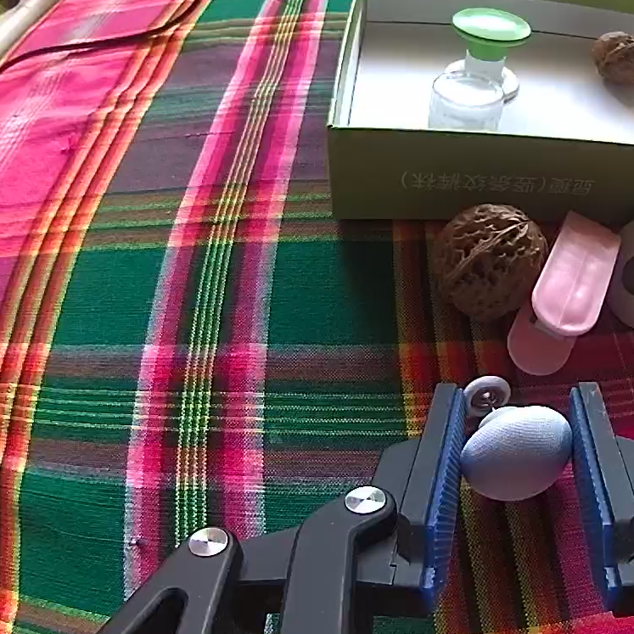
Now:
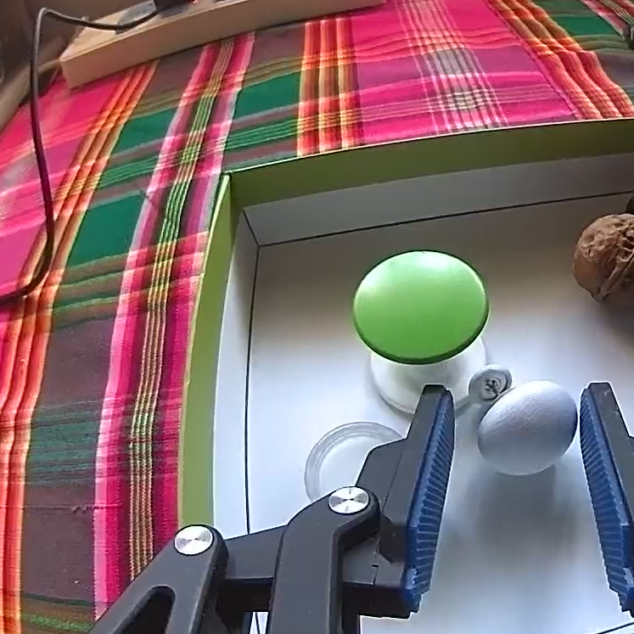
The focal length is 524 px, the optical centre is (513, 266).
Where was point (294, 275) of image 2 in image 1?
[392, 37]
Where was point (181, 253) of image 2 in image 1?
[303, 21]
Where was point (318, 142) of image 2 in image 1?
out of view
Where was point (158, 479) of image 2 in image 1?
[274, 119]
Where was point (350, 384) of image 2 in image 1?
[429, 84]
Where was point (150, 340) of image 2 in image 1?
[275, 59]
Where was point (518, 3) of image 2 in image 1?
out of view
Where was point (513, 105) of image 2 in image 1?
out of view
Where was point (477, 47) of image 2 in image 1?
out of view
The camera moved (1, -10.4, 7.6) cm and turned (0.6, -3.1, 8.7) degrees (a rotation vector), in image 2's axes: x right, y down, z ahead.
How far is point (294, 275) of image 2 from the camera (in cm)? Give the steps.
Same point in image 1: (392, 37)
Lens distortion: too large to triangulate
Depth ≈ 16.5 cm
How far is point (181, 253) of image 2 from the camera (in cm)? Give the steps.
Same point in image 1: (303, 21)
Lens distortion: too large to triangulate
Depth ≈ 17.0 cm
